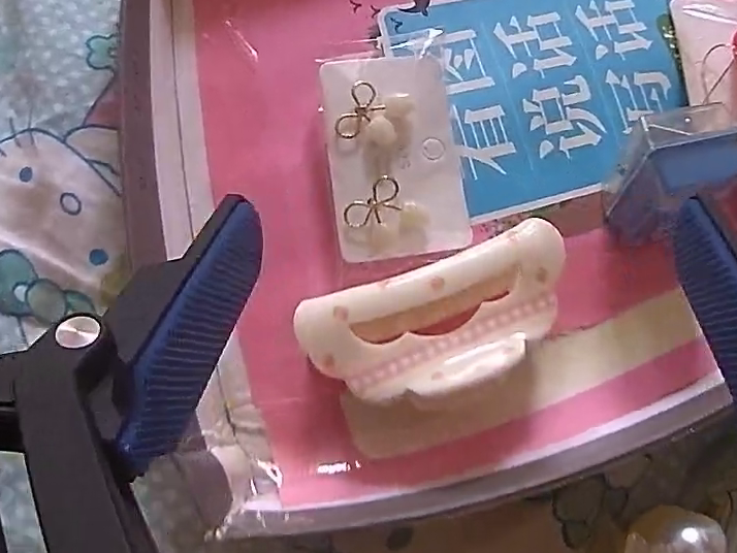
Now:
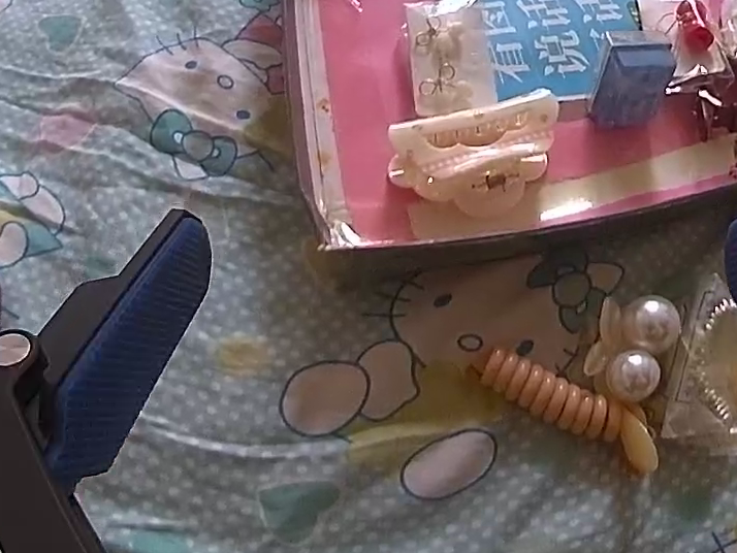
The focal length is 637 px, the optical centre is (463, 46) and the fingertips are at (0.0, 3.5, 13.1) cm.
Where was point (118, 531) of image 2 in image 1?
out of view
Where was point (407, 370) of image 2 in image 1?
out of view
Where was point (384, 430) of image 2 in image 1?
out of view
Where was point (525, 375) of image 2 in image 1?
out of view
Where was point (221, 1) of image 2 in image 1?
[62, 63]
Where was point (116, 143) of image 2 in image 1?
out of view
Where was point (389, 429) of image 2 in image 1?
out of view
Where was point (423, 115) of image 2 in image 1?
[352, 269]
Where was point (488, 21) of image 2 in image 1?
[452, 67]
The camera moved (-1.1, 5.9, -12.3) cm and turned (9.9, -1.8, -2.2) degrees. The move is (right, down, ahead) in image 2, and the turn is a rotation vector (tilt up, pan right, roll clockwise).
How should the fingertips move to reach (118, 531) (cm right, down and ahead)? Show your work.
In image 1: out of view, so can't triangulate
Depth ~ 15.4 cm
Right of the camera ~ -12.5 cm
Down from the camera ~ 17.7 cm
From the fingertips = (right, down, depth) - fingertips = (-12.5, 17.7, 15.4) - (0.0, 3.5, 13.1) = (-12.5, 14.2, 2.3) cm
Would closing now pinch that exact spot? no
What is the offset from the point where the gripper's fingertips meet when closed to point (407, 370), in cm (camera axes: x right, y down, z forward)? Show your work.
In image 1: out of view, so can't triangulate
Depth ~ 21.5 cm
Right of the camera ~ -2.1 cm
Down from the camera ~ 12.1 cm
From the fingertips = (right, down, depth) - fingertips = (-2.1, 12.1, 21.5) - (0.0, 3.5, 13.1) = (-2.1, 8.6, 8.4) cm
Would closing now pinch that exact spot? no
